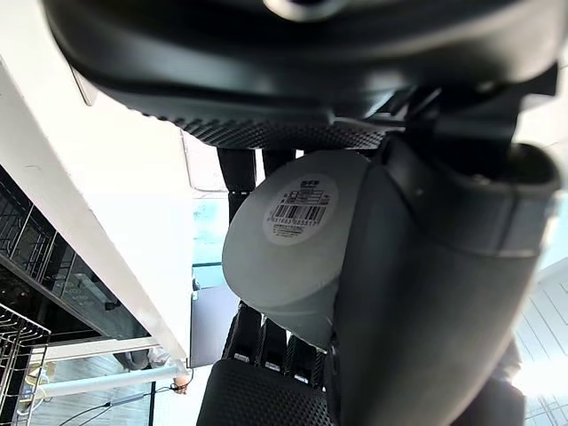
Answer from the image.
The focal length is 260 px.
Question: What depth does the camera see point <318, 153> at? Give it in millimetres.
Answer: Approx. 106mm.

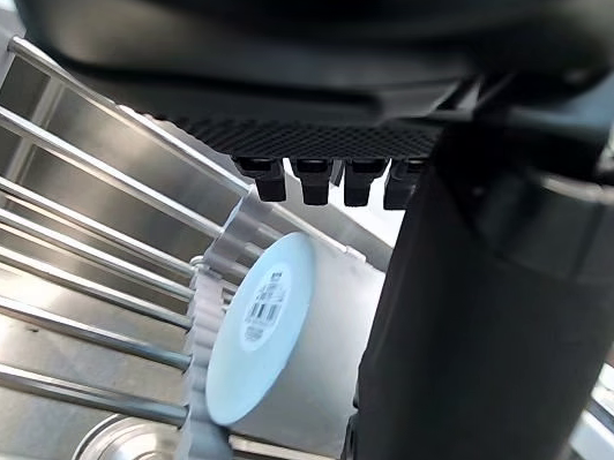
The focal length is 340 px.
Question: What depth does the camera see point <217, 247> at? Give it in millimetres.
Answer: Approx. 215mm.

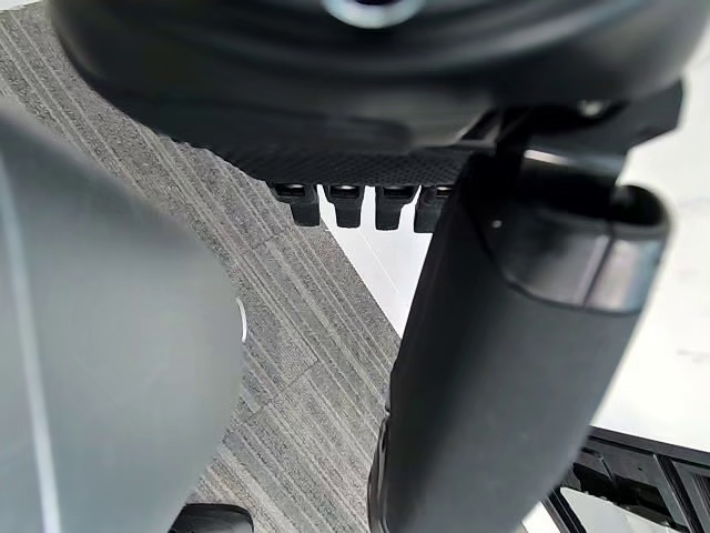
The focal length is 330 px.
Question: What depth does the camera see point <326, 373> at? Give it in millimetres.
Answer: Approx. 568mm.

